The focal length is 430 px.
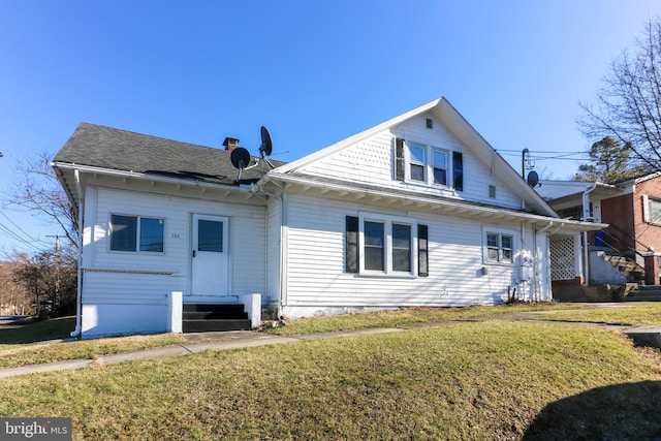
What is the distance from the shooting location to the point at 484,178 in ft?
47.6

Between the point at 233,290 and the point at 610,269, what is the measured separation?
14532 mm

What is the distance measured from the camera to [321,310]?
10.9 metres

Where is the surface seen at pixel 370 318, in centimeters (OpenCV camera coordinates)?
(94, 232, 1028)

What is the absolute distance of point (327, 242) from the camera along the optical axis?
36.6 feet

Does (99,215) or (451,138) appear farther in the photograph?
(451,138)

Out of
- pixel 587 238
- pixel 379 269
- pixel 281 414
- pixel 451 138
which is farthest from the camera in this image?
pixel 587 238

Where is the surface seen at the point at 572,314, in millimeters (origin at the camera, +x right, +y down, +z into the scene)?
(5802, 2251, 10406)

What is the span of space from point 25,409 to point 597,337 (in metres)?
7.98

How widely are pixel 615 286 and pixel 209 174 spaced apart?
48.4 ft

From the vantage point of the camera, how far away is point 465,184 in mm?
14016

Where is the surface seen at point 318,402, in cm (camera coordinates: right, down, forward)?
(-12, 188, 449)

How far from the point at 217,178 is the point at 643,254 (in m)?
16.6

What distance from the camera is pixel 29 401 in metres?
4.36

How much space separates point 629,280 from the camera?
16.8 m

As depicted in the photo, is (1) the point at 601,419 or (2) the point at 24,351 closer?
(1) the point at 601,419

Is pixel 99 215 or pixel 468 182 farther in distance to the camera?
pixel 468 182

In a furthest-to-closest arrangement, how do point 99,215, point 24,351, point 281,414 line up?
1. point 99,215
2. point 24,351
3. point 281,414

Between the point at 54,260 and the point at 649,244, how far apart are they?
97.8 feet

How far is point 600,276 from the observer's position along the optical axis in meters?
17.1

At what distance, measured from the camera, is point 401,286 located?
479 inches

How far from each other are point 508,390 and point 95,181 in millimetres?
9169

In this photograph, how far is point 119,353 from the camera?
22.5 ft
